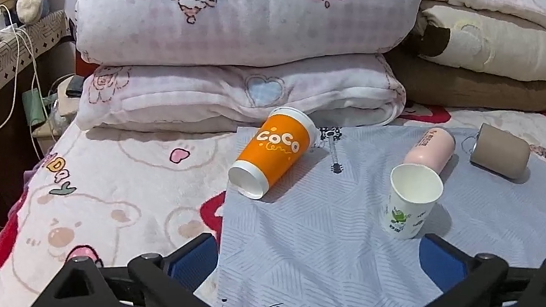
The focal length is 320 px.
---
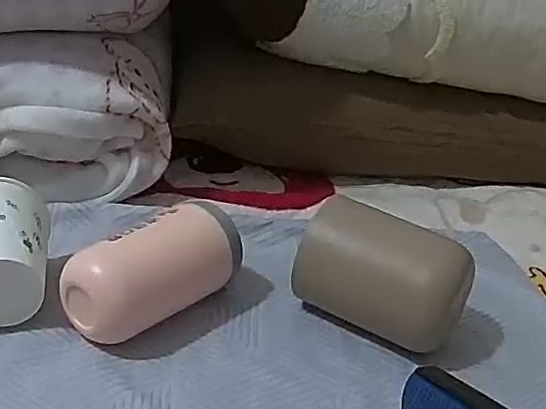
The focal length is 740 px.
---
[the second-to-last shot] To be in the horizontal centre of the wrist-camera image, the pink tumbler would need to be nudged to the left.
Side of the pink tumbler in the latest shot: left.
